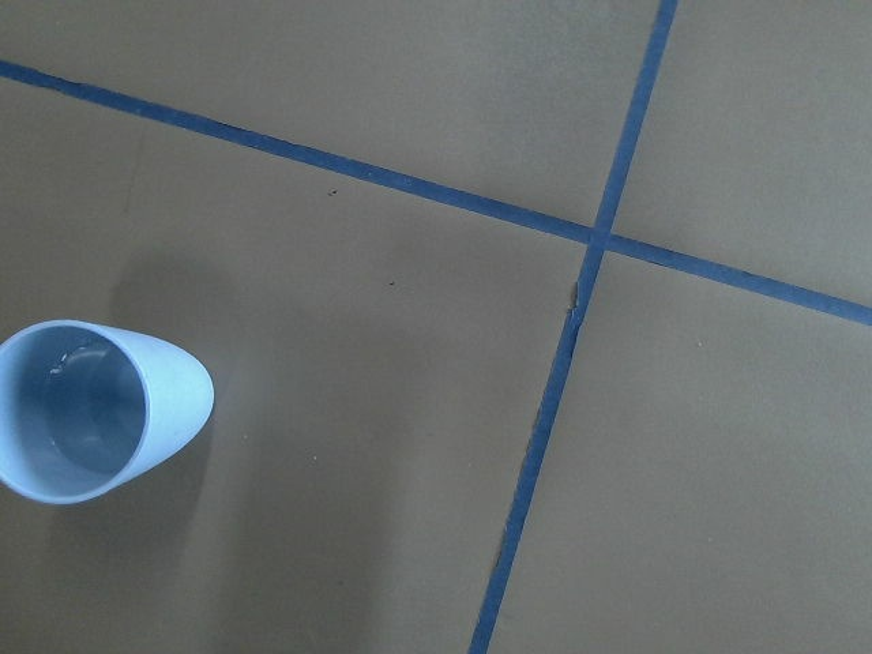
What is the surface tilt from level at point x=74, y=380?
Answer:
85°
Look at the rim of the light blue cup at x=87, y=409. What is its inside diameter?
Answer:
7.3 cm
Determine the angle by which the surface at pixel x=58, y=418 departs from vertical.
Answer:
5°
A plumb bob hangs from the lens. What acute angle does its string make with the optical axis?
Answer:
3°
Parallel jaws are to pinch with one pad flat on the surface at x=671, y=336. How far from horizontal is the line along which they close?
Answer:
90°
